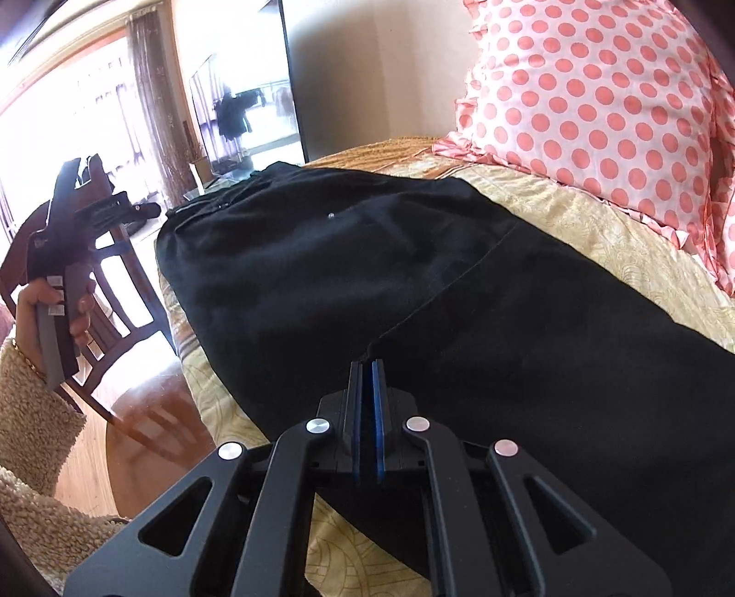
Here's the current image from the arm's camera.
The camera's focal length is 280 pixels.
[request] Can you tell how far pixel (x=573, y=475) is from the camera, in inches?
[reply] 3.1 inches
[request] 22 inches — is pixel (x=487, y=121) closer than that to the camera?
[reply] yes
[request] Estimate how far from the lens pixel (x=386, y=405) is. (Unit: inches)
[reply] 3.4 inches
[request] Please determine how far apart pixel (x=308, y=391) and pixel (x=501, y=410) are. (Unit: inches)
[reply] 3.5 inches
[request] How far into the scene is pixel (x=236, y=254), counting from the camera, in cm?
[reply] 21.8 centimeters
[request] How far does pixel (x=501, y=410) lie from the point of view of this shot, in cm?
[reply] 11.0 centimeters
